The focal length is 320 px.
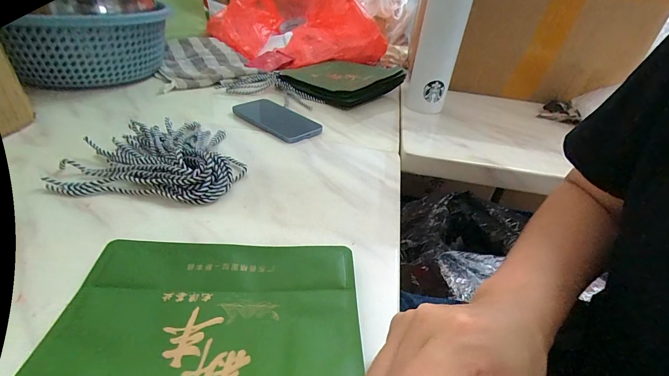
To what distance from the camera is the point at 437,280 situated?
56.4 centimetres

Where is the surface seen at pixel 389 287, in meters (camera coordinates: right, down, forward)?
(0.046, 0.082, 0.265)

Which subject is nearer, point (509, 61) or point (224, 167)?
point (224, 167)

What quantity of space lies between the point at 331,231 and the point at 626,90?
0.268m

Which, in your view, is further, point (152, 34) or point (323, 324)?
point (152, 34)

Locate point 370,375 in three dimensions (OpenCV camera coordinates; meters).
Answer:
(0.019, 0.097, 0.165)

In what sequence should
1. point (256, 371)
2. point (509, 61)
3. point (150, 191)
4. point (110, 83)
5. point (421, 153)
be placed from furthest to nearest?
point (509, 61), point (110, 83), point (421, 153), point (150, 191), point (256, 371)

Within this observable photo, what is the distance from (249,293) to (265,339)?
4.0cm

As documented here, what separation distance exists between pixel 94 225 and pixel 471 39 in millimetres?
689

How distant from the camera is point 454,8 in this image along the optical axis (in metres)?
0.505

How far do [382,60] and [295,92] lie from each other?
0.360 meters

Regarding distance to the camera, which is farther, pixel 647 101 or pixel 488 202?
pixel 488 202

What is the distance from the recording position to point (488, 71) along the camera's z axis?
2.179 feet

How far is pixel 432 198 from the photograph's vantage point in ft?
2.969

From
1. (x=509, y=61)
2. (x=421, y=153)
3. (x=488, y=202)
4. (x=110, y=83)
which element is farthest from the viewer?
(x=488, y=202)

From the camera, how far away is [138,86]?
0.565m

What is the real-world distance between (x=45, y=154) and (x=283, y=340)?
358 mm

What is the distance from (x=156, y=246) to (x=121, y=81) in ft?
1.423

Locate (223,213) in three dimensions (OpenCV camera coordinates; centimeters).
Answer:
(-11.0, 2.6, 31.6)

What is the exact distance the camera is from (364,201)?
0.353m

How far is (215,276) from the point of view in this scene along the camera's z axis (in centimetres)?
24.6

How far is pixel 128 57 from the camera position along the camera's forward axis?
1.753 feet

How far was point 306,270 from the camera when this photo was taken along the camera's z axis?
0.832 feet
